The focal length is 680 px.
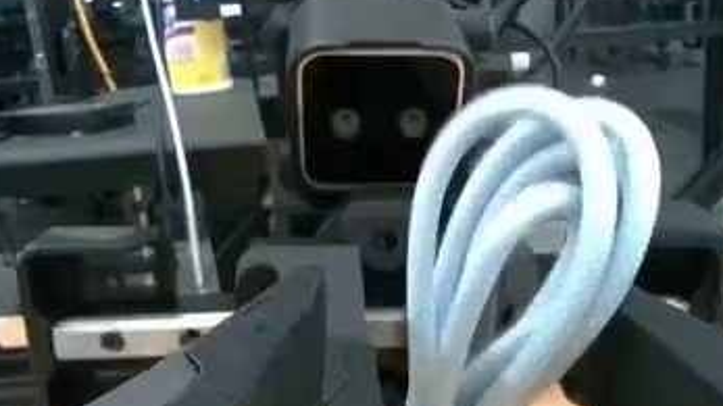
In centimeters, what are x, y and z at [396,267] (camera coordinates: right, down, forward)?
(1.0, 1.8, 18.5)

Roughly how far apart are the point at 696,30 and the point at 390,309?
3.621m

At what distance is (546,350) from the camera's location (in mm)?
92

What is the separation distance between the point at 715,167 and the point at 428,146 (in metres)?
0.350

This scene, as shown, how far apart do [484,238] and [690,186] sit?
423 mm

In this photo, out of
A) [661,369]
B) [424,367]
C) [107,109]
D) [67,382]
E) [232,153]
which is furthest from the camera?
[107,109]

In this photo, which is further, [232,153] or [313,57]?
[232,153]

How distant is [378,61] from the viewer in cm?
17.6

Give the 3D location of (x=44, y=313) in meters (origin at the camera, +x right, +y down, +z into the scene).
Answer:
(-0.082, 0.028, 0.178)

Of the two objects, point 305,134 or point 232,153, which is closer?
point 305,134

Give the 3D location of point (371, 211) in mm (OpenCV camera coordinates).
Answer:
(3, 2, 190)

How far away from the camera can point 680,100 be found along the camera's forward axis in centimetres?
341.6

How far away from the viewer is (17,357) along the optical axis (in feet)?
1.957

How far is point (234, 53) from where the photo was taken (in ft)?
3.983

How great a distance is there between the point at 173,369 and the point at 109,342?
0.378ft

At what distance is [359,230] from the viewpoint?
0.608 feet

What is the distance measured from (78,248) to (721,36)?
3.690 m

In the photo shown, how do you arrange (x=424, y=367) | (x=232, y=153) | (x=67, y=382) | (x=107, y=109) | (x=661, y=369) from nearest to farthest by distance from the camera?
(x=661, y=369), (x=424, y=367), (x=67, y=382), (x=232, y=153), (x=107, y=109)

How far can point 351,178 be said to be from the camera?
0.640 ft

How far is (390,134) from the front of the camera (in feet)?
0.619

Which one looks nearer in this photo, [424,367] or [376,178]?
[424,367]

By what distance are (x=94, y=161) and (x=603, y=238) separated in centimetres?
83.9

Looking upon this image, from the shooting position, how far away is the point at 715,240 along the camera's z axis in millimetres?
172
